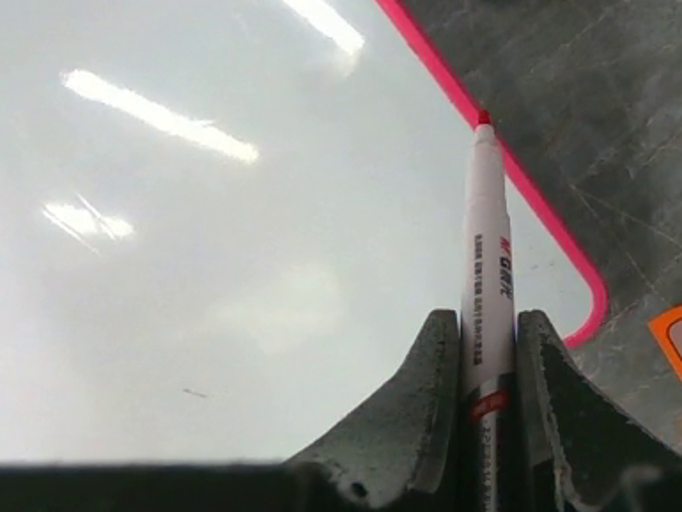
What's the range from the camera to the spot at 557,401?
approximately 0.095 m
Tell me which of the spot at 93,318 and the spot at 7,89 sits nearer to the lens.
the spot at 7,89
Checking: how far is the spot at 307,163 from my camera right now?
approximately 0.294 m
